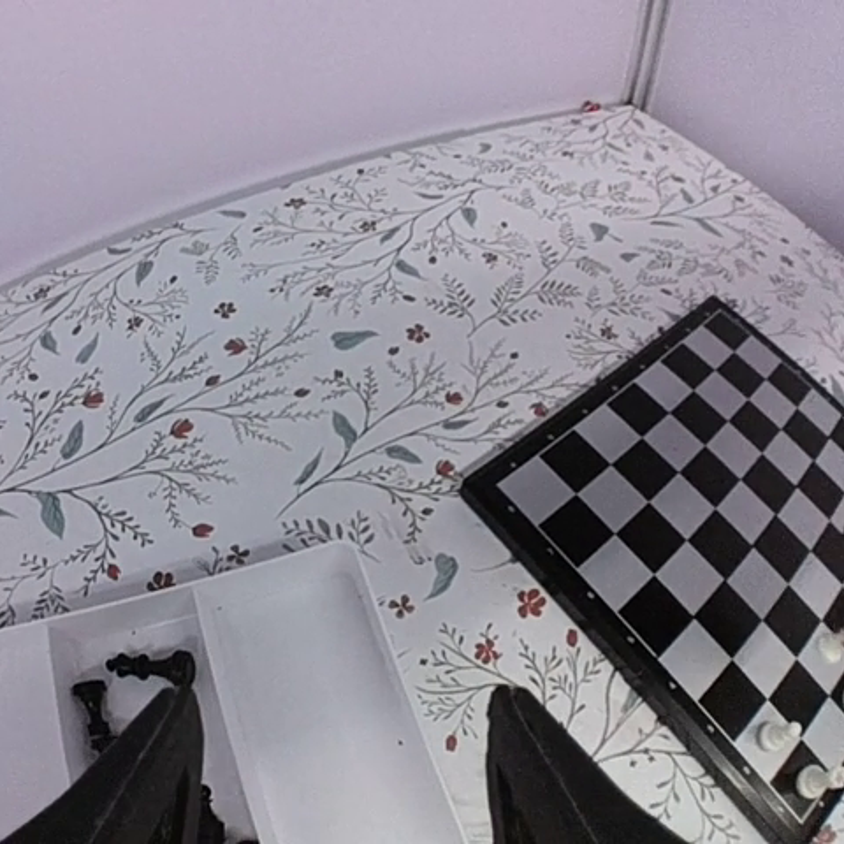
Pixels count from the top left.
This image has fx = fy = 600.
Operator: In the tool frame, what's the up-or-down component of the offset to the white pawn located at column 776, row 737 from the tool axis, in millimeters? Use a full sentence.
Robot: To bring the jaws onto the white pawn located at column 776, row 737 vertically in the wrist view, the gripper should travel 147 mm down.
Operator: How far sideways must you move the gripper to be aligned with the white pawn located at column 776, row 737, in millimeters? Use a full sentence.
Robot: The side offset from the fingertips to the white pawn located at column 776, row 737 works out to 212 mm to the right.
Operator: Hey, is the board located at column 677, row 505 within 400 mm of your fingertips right now?
Robot: Yep
